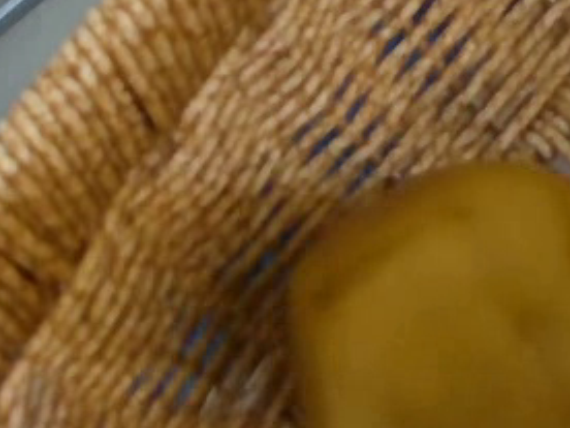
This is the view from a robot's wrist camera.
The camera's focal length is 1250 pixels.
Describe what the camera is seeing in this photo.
The view is a close-up of a tan woven basket with a thick wrapped rim and some dark blue strands in its weave. A blurry, rounded, yellow-brown object fills the lower right. A bit of grey surface shows in the top left corner.
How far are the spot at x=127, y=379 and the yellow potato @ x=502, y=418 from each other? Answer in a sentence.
That's roughly 0.063 m.
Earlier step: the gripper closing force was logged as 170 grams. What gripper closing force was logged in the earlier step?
The logged closing force was 170 grams.
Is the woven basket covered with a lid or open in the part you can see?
It is open, with no lid in view.
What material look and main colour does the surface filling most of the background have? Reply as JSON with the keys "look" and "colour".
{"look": "woven", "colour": "tan"}
